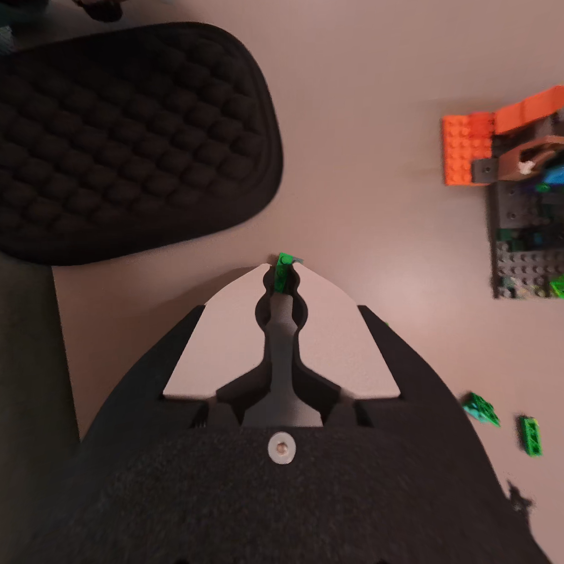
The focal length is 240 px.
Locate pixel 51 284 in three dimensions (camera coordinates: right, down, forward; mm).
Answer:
(-146, 2, 150)

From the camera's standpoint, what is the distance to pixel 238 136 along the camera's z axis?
139mm

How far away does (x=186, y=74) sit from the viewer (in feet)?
0.454

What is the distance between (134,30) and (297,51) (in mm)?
101

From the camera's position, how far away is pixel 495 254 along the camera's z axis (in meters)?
0.162

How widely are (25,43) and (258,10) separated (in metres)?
0.153

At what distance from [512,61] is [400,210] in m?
0.138

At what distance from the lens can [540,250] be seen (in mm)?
152

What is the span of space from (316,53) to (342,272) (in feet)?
0.500

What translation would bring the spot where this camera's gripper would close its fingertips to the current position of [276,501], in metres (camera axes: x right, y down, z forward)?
(-0.001, 0.048, -0.102)

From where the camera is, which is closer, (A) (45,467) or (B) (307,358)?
(B) (307,358)

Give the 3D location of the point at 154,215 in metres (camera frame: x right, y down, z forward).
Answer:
(-0.073, -0.038, 0.136)

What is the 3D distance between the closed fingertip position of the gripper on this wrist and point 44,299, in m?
0.147

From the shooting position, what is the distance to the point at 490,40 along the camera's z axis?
0.170m

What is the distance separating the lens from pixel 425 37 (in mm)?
168

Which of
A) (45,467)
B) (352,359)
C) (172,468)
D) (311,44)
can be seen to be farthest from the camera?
(311,44)

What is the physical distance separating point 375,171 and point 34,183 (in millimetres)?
206

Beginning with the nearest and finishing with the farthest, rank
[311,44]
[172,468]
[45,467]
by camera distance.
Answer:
[172,468]
[45,467]
[311,44]

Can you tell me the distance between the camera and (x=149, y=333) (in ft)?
0.495

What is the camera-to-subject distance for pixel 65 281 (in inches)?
5.87

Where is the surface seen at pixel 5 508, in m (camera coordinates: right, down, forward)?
(-0.138, 0.113, 0.118)

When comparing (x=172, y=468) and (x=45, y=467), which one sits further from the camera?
(x=45, y=467)

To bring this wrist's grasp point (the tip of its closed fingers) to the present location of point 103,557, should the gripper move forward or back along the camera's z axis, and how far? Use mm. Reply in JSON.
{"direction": "back", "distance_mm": 107}

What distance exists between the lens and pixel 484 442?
0.522 feet

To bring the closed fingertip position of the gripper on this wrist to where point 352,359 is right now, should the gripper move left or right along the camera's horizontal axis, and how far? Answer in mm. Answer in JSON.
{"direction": "right", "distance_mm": 22}

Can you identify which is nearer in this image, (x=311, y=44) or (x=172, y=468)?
(x=172, y=468)

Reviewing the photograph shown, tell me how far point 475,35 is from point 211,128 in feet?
0.665
